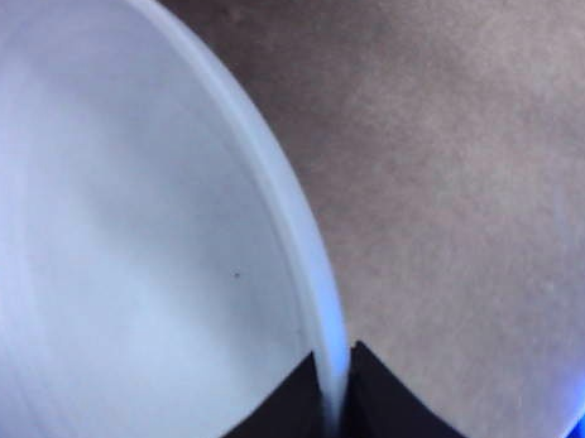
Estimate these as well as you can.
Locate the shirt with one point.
I don't see the shirt anywhere in the frame.
Where in the image do you see a plate, and how far from the camera (in centimetres)?
[116, 270], 19 cm
